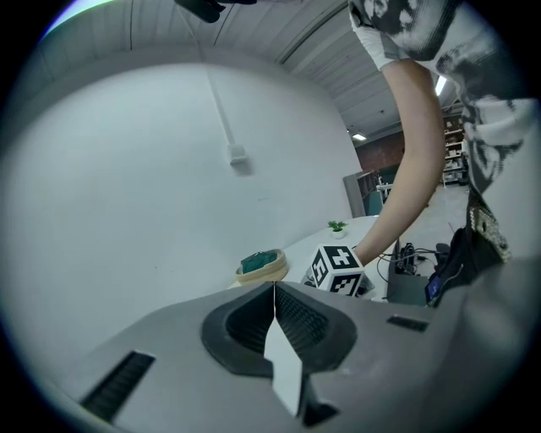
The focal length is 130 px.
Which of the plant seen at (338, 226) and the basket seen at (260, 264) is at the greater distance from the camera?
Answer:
the plant
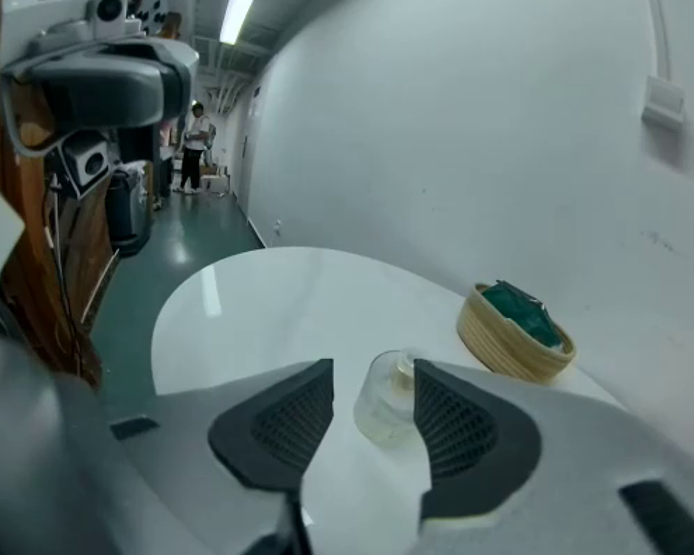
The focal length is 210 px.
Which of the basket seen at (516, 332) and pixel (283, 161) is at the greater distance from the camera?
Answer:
pixel (283, 161)
